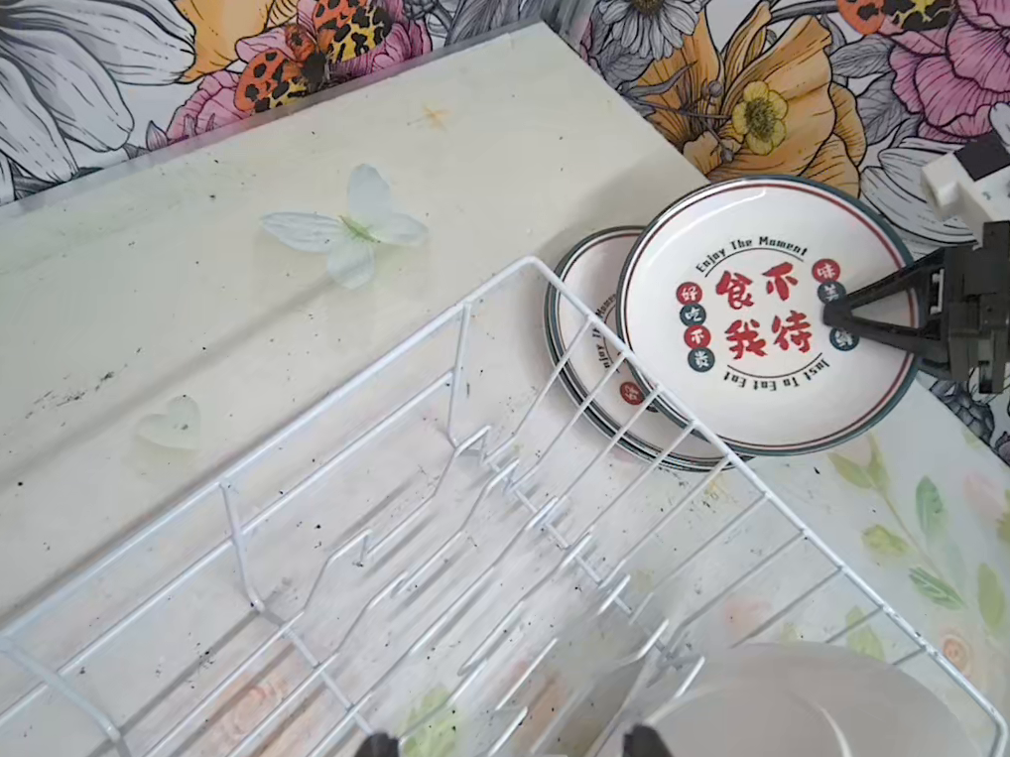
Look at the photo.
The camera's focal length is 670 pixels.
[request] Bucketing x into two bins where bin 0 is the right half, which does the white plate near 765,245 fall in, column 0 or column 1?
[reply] column 0
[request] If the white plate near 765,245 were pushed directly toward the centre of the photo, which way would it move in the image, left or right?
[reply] left
